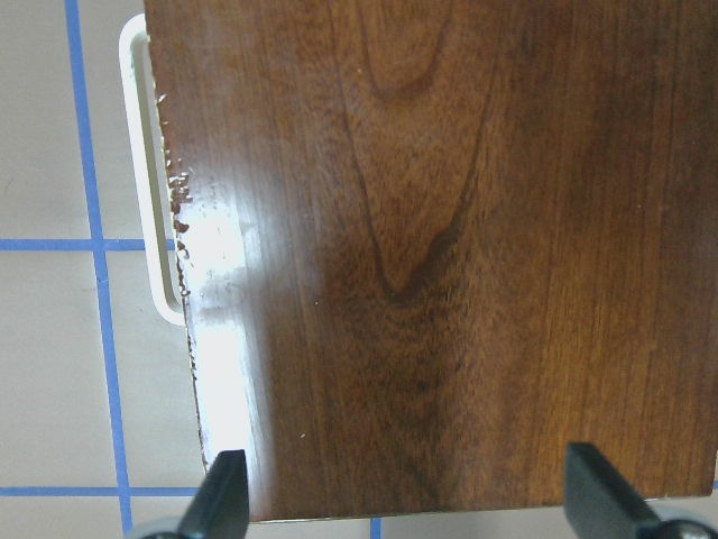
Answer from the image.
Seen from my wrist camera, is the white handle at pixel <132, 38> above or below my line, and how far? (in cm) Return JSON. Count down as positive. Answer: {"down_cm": -16.4}
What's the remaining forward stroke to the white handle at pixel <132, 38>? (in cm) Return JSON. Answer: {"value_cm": 12.5}
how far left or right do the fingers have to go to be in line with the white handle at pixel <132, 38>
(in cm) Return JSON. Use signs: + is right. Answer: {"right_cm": -13.1}
